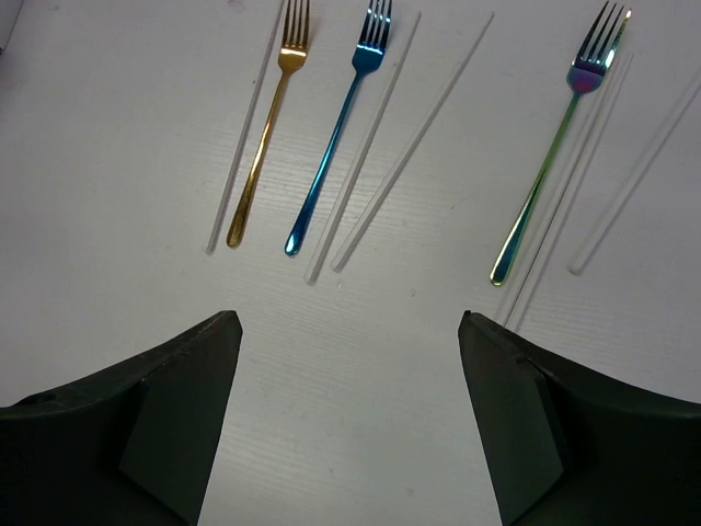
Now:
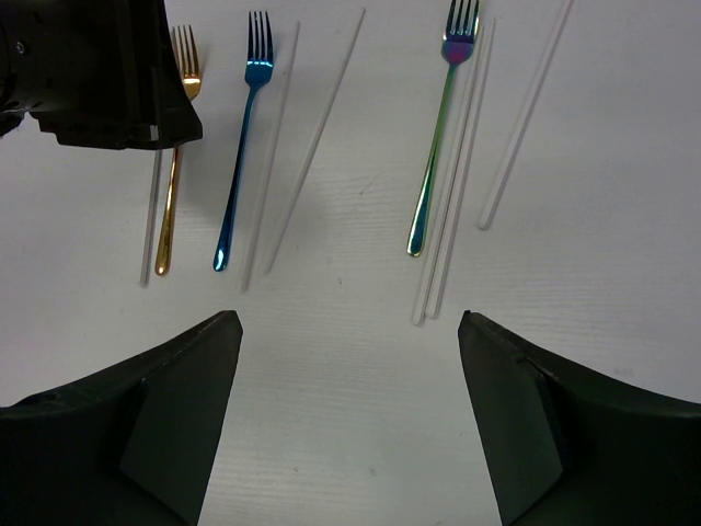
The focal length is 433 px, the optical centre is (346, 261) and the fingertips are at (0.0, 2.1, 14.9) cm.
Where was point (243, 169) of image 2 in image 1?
[334, 156]
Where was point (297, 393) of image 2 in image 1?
[346, 396]
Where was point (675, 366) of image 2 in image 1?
out of view
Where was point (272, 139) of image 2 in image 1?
[369, 131]
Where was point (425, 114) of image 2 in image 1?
[537, 140]
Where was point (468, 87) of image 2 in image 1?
[589, 120]
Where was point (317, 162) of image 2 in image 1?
[412, 165]
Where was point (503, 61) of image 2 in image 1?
[632, 101]
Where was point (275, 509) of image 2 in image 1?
[301, 504]
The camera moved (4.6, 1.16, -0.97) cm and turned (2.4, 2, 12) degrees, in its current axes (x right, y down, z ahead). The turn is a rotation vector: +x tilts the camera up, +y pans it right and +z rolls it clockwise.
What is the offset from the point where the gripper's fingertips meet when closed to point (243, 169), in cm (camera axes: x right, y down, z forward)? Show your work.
Same point in image 1: (334, 156)
Lens distortion: small
Corrected for the turn = (334, 156) rotated by (-2.4, -2, -12) degrees = (300, 181)
Disparity in x = 300 - 243 = 57 px
Pixels from centre = 300 - 346 = -46 px
Depth = (focal length * move right - pixels from centre * move ahead) / disparity = (433 * 4.6 - (-46) * (-0.97)) / 57 = (1991.8 - 44.62) / 57 = 1947.18 / 57 = 34.2 cm
Right of the camera = (x - centre x) * depth / focal length = (243 - 346) * 34.2 / 433 = -8.1 cm
Down from the camera = (y - centre y) * depth / focal length = (169 - 261) * 34.2 / 433 = -7.3 cm
From the fingertips = (right, down, depth) - fingertips = (-8.1, -7.3, 34.2) - (0.0, 2.1, 14.9) = (-8.1, -9.4, 19.3) cm
If I closed now, would that point be between the fingertips? no
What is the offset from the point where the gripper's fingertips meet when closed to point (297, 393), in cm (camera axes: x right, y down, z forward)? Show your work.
Same point in image 1: (346, 396)
Lens distortion: small
Corrected for the turn = (346, 396) rotated by (-2.4, -2, -12) degrees = (361, 415)
Disparity in x = 361 - 297 = 64 px
Pixels from centre = 361 - 346 = 15 px
Depth = (focal length * move right - pixels from centre * move ahead) / disparity = (433 * 4.6 - 15 * (-0.97)) / 64 = (1991.8 - (-14.55)) / 64 = 2006.35 / 64 = 31.3 cm
Right of the camera = (x - centre x) * depth / focal length = (297 - 346) * 31.3 / 433 = -3.5 cm
Down from the camera = (y - centre y) * depth / focal length = (393 - 261) * 31.3 / 433 = 9.5 cm
From the fingertips = (right, down, depth) - fingertips = (-3.5, 9.5, 31.3) - (0.0, 2.1, 14.9) = (-3.5, 7.4, 16.4) cm
If I closed now, would that point be between the fingertips? no
